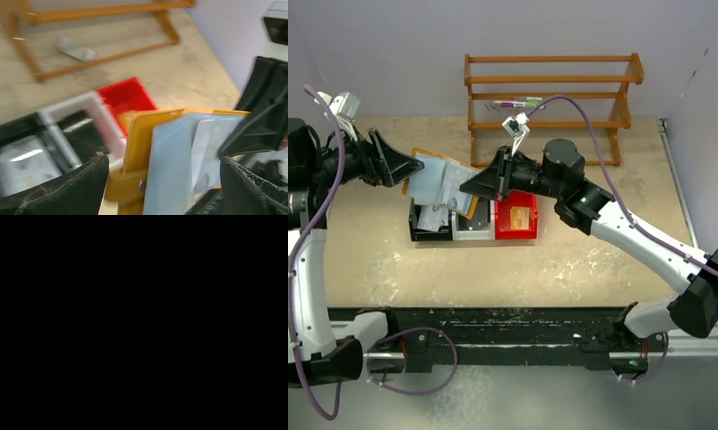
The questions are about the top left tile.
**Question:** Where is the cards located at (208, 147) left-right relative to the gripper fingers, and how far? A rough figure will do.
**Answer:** Should be 4cm right.

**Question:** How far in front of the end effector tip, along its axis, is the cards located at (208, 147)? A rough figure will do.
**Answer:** Approx. 5cm.

